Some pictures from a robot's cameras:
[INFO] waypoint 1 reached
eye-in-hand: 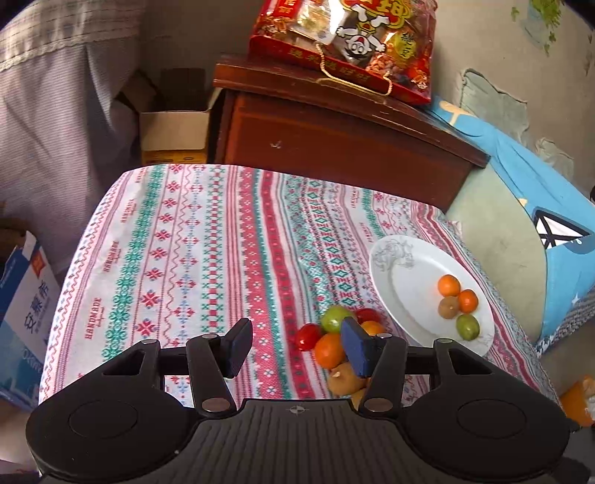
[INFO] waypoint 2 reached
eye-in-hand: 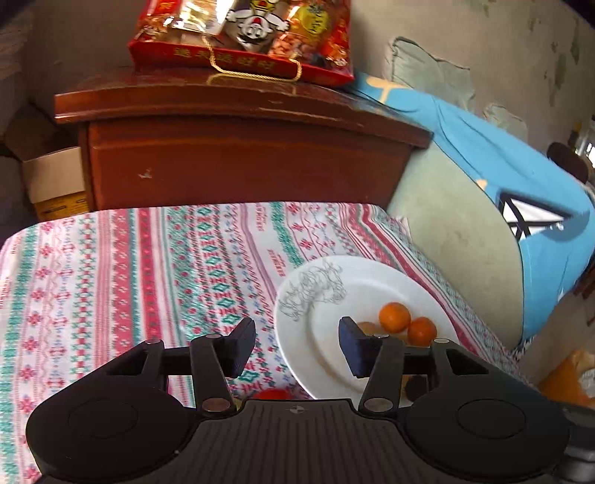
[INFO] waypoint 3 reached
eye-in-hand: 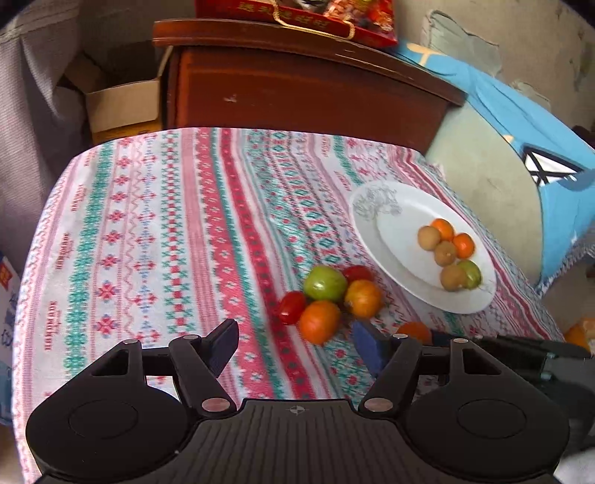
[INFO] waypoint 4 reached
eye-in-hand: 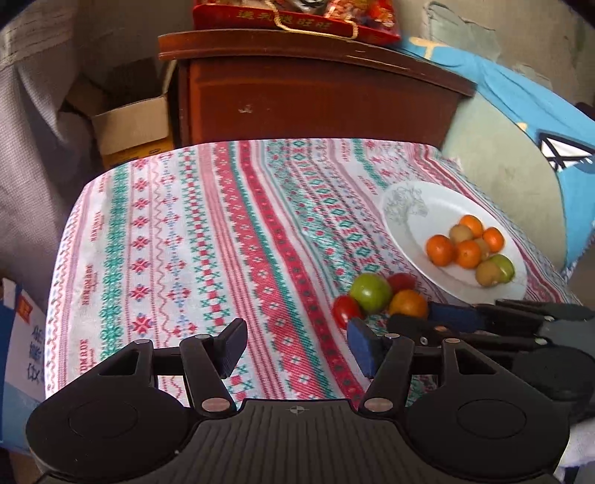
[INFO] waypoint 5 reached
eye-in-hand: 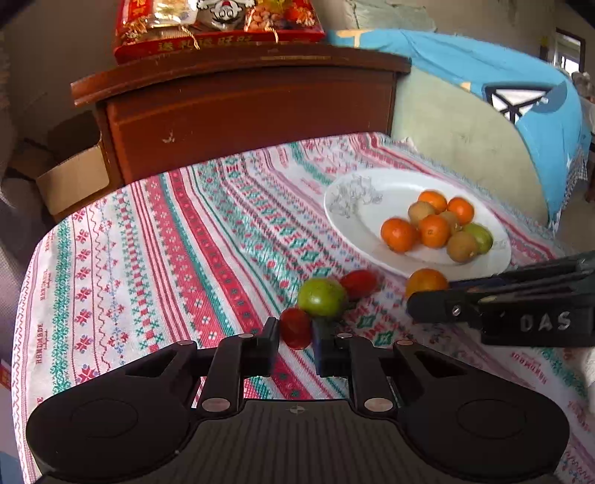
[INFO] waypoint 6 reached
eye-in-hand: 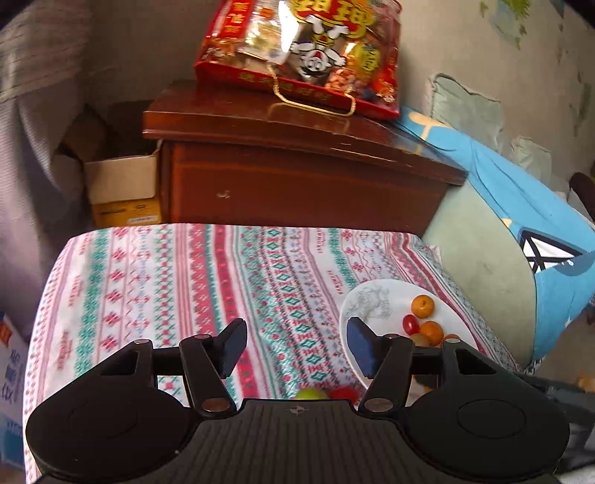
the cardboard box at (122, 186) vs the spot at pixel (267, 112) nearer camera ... spot at pixel (267, 112)
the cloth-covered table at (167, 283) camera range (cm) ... 27.8
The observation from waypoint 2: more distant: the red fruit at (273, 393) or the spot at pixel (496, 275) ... spot at pixel (496, 275)
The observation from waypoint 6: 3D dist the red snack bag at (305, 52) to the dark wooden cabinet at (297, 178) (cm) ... 25.8
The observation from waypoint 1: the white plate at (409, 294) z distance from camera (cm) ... 31.3
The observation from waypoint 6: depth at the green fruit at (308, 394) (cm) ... 20.7
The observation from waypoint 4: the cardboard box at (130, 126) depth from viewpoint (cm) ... 33.3
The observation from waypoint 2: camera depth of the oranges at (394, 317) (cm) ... 25.5
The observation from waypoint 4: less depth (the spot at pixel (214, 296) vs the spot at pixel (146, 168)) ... spot at pixel (214, 296)
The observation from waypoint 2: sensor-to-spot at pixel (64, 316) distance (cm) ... 17.8
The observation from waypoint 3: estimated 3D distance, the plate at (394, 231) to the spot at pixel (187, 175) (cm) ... 23.8
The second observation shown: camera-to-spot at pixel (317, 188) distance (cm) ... 37.0
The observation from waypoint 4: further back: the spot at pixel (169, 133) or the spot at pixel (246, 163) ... spot at pixel (169, 133)
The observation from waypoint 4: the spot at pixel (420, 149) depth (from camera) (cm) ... 42.0
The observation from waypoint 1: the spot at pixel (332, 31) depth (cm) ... 38.8
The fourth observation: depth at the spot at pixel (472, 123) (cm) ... 39.1
